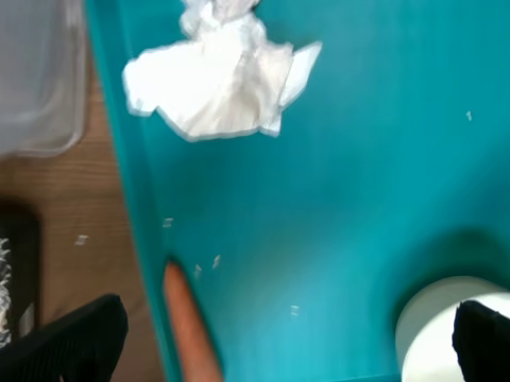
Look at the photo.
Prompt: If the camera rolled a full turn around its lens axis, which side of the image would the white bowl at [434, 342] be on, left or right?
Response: right

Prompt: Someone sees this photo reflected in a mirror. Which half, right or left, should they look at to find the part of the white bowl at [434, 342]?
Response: left

